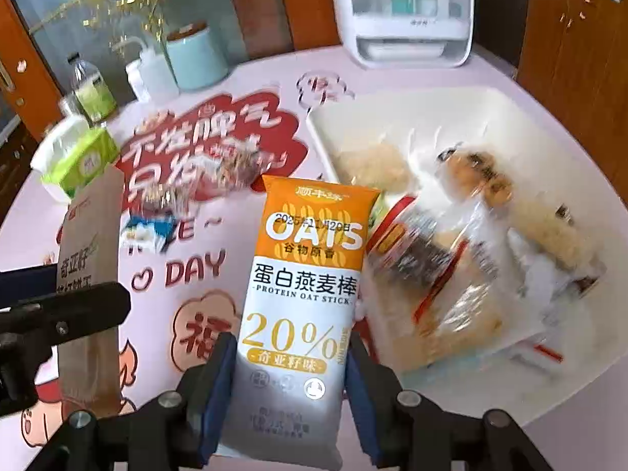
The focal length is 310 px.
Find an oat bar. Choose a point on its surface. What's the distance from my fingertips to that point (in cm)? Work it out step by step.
Where the fingertips would meet: pixel (290, 344), depth: about 12.9 cm
Oat bar: pixel (302, 311), depth: about 11.1 cm
Ahead = object depth - fingertip depth = 11.1 - 12.9 = -1.8 cm
Right of the fingertips: about 0.4 cm
Down from the fingertips: about -1.8 cm
Distance = sqrt(ahead^2 + right^2 + down^2) = sqrt((-1.8)^2 + 0.4^2 + (-1.8)^2) = 2.6 cm
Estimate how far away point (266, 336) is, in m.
0.109
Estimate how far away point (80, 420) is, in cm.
6.3
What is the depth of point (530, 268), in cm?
19.4
